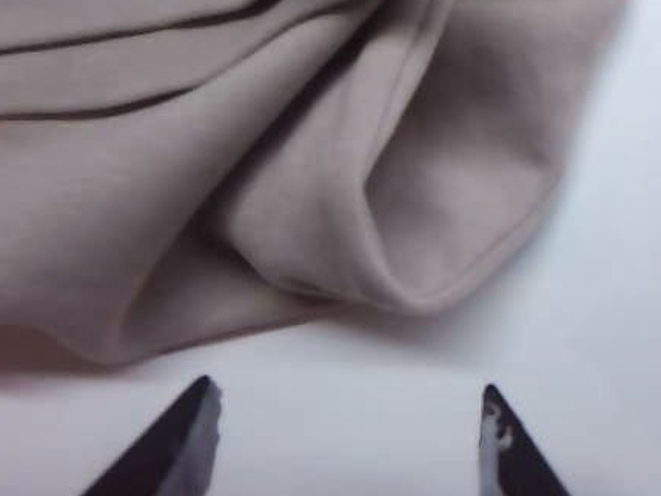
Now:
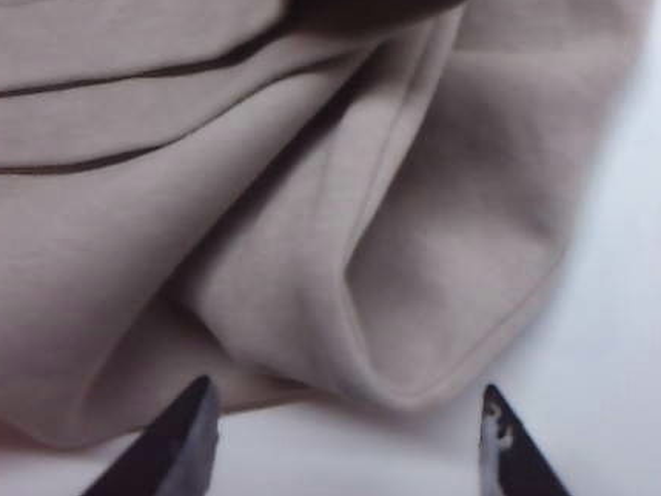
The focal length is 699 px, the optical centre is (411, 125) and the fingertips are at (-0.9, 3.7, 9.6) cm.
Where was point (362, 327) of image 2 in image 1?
[380, 234]
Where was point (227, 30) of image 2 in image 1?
out of view
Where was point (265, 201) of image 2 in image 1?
[289, 133]
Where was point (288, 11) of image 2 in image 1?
out of view
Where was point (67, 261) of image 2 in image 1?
[105, 193]
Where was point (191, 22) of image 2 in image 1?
out of view
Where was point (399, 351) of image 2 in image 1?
[412, 263]
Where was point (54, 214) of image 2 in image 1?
[93, 153]
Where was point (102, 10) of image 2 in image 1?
out of view
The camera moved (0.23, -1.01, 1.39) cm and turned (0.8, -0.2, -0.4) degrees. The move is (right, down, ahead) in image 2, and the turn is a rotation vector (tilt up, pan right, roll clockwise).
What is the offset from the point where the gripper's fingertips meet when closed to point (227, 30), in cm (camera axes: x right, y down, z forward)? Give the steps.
Same point in image 1: out of view, so can't triangulate
Estimated depth ≈ 13.1 cm
Right of the camera = (x − centre x) × depth / focal length = (227 − 411) × 13.1 / 699 = -3.4 cm
Down from the camera = (y − centre y) × depth / focal length = (30 − 125) × 13.1 / 699 = -1.8 cm
Offset = (right, down, depth) − fingertips = (-3.4, -1.8, 13.1) − (-0.9, 3.7, 9.6) = (-2.5, -5.5, 3.5) cm
Between the fingers? no
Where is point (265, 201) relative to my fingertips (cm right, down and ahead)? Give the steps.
Same point in image 1: (289, 133)
Lens distortion: small
Corrected for the turn = (289, 133) rotated by (-0.8, 0.2, 0.4) degrees = (291, 142)
Parallax in y = 142 − 201 = -59 px
Pixels from centre = 142 − 125 = 17 px
Depth = (focal length × move down − pixels from centre × move ahead) / parallax = (699 × (-1.01) − 17 × 1.39) / (-59) = (-705.99 − 23.63) / (-59) = -729.62 / (-59) = 12.4 cm
Right of the camera = (x − centre x) × depth / focal length = (265 − 411) × 12.4 / 699 = -2.6 cm
Down from the camera = (y − centre y) × depth / focal length = (201 − 125) × 12.4 / 699 = 1.3 cm
Offset = (right, down, depth) − fingertips = (-2.6, 1.3, 12.4) − (-0.9, 3.7, 9.6) = (-1.7, -2.4, 2.8) cm
Between the fingers? no
